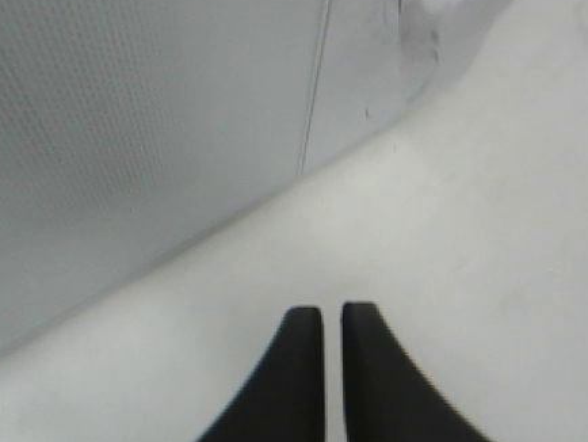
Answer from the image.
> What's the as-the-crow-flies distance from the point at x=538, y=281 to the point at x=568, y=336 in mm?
25
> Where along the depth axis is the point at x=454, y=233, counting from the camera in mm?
288
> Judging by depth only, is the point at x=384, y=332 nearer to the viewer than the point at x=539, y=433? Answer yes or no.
yes
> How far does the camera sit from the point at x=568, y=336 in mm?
278
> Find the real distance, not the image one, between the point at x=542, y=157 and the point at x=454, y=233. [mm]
63
